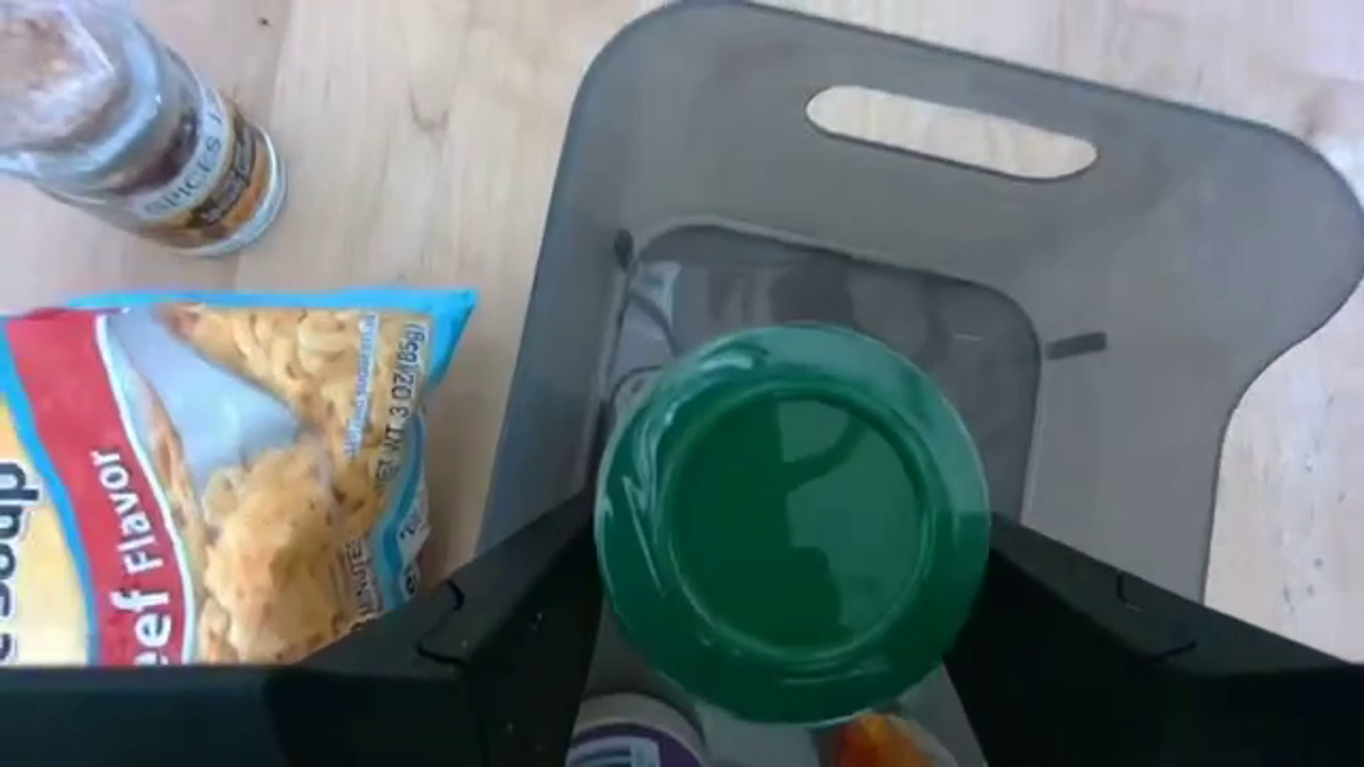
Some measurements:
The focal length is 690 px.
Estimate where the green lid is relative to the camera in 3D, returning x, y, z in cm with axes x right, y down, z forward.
(1.2, 1.4, 7.5)
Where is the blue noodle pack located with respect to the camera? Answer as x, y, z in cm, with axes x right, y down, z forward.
(-8.7, 1.9, 12.6)
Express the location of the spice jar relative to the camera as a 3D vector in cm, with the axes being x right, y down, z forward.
(-10.8, -5.0, 13.6)
